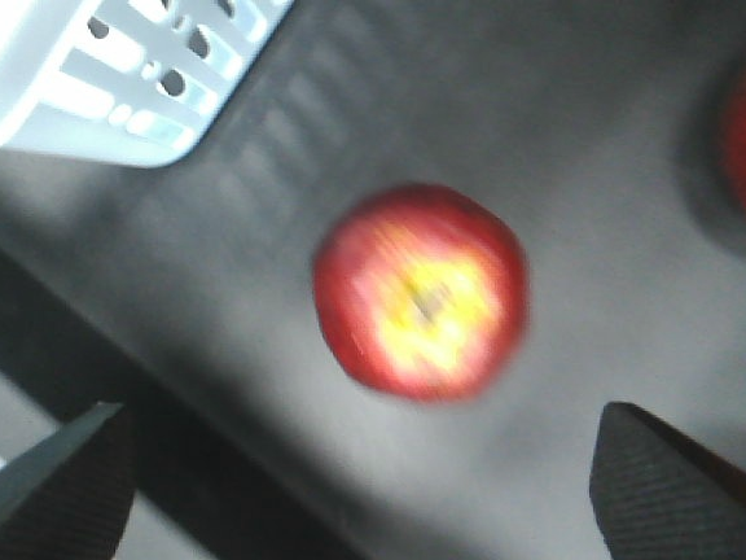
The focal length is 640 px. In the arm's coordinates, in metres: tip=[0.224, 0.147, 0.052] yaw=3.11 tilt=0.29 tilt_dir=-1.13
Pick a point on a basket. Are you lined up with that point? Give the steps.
Basket: pixel (108, 81)
Going straight down, the gripper lands at: (398, 364)
Error right in the picture ≈ -0.085 m
Error up in the picture ≈ 0.080 m
Picture right, in the arm's axes = (cos(yaw), sin(yaw)) = (cos(3.11), sin(3.11)) = (-1.000, 0.032)
Picture up, in the arm's axes = (-sin(yaw), cos(yaw)) = (-0.032, -1.000)
Move = error right × picture right + error up × picture up = -0.085 × (-1.000, 0.032) + 0.080 × (-0.032, -1.000) = (0.082, -0.083) m
New position = tip + move = (0.224, 0.147) + (0.082, -0.083) = (0.306, 0.064) m
Length of the move = √(0.082² + (-0.083)²) = 0.117 m
Lined up (within 0.02 m)? 0.117 ≥ 0.02, so no
